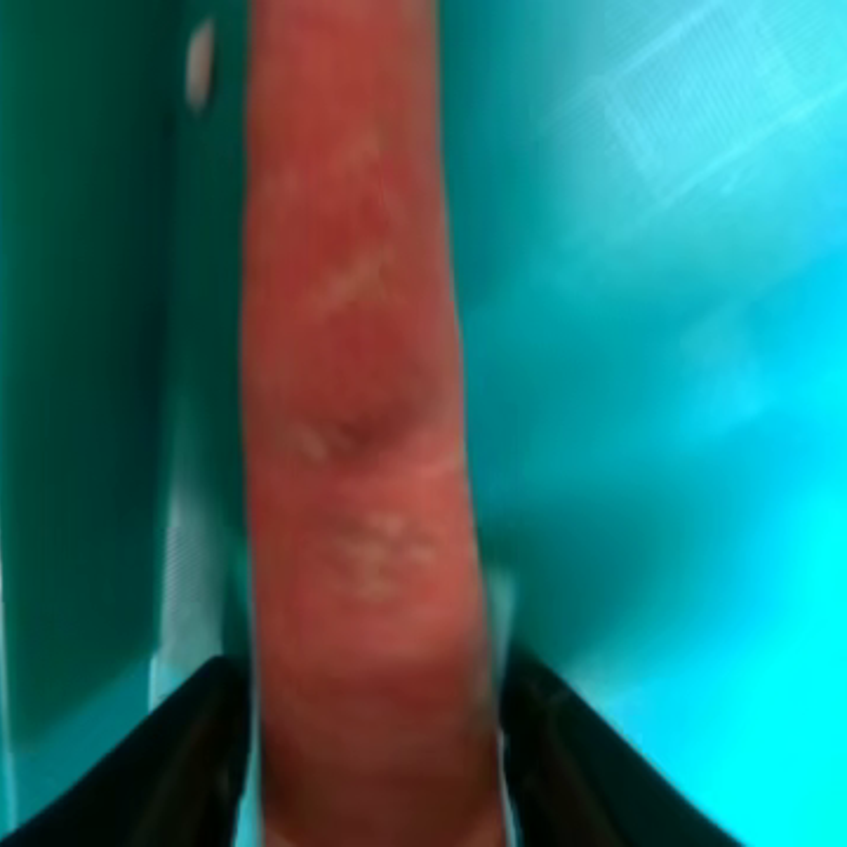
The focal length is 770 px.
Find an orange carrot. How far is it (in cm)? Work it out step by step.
Position in the image: (370, 634)
Edge pixels: (246, 430), (462, 418)
Span in the image = sqrt((462 - 246)**2 + (430 - 418)**2) = 216 px
True span ~ 2.1 cm
Distance from the camera = focal length * true span / span in the image = 770 * 2.1 / 216 = 7.5 cm
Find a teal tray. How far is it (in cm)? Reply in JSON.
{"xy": [789, 189], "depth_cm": 7.8}
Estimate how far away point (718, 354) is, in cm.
8.5
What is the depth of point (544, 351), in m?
0.085
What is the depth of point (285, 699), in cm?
7.8
